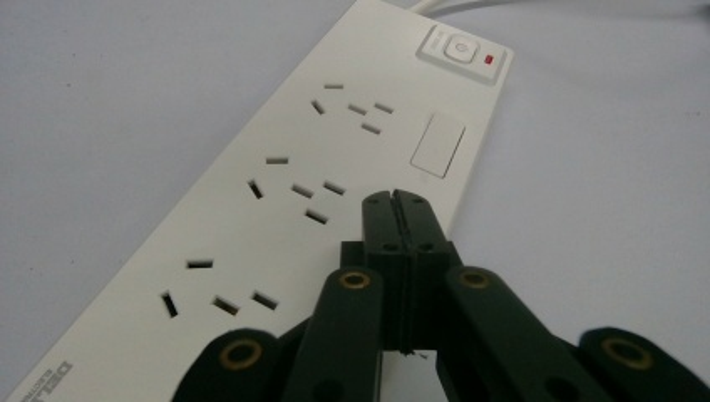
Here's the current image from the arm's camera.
<question>How far is the small red indicator from me, looking through this camera? (in mm) Return JSON.</question>
<answer>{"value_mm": 170}</answer>
<question>Which is the far one, the spot at pixel <511, 92> or the spot at pixel <235, 121>? Return JSON.</question>
<answer>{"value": "spot at pixel <511, 92>"}</answer>
<question>How far is the spot at pixel <320, 183> away from the spot at pixel <442, 175>? (in mm) Return JSON.</question>
<answer>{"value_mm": 45}</answer>
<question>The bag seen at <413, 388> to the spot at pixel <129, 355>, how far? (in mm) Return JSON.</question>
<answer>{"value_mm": null}</answer>
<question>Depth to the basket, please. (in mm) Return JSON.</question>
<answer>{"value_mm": null}</answer>
